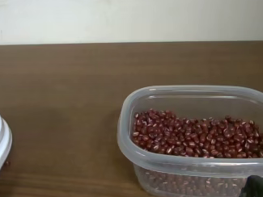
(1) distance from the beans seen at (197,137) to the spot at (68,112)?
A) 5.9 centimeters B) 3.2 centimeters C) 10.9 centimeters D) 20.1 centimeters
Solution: D) 20.1 centimeters
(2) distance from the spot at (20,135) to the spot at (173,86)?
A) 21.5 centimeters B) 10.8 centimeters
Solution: A) 21.5 centimeters
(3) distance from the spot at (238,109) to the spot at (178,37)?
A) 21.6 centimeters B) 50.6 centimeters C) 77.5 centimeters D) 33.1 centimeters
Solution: D) 33.1 centimeters
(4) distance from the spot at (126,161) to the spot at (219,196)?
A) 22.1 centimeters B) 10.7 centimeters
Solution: B) 10.7 centimeters
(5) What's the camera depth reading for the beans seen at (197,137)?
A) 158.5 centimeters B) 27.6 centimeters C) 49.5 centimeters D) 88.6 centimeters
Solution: B) 27.6 centimeters
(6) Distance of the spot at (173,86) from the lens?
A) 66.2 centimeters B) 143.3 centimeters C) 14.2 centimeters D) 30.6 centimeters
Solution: D) 30.6 centimeters
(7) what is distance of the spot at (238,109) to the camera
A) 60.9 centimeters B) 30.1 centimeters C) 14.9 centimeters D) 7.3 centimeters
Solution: B) 30.1 centimeters
